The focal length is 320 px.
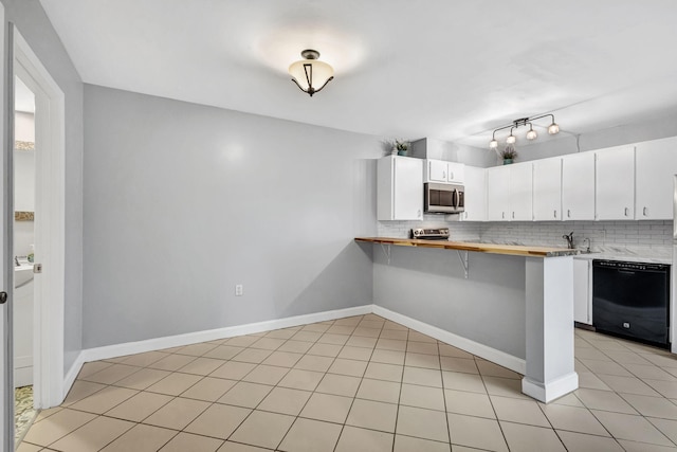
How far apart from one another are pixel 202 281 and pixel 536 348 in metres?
3.02

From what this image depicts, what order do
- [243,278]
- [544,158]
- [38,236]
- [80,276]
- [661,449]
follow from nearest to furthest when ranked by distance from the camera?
[661,449] < [38,236] < [80,276] < [243,278] < [544,158]

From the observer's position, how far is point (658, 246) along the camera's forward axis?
3707 millimetres

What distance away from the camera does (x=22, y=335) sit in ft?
7.93

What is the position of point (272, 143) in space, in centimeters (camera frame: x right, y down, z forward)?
(-77, -96, 368)

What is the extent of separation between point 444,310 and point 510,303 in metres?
0.76

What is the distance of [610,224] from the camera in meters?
4.08

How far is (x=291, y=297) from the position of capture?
12.5 ft

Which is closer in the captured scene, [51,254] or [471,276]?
[51,254]

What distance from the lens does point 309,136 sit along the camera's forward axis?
3941 millimetres

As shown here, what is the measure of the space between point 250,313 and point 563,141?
4.92m

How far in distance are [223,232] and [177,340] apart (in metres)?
1.17

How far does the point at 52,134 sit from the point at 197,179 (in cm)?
125

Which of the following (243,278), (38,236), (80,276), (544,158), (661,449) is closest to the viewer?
(661,449)

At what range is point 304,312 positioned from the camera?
12.8ft

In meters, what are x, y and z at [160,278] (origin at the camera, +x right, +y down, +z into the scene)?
(-1.75, 0.52, 3.09)

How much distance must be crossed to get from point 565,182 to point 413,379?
3407mm

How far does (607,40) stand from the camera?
2154mm

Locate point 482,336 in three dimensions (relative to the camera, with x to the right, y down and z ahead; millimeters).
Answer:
(1318, 1004, 2883)

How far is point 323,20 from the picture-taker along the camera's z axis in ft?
6.47

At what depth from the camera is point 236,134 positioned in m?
3.47

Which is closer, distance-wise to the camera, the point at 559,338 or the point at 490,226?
the point at 559,338

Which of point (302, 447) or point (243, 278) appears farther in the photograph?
point (243, 278)
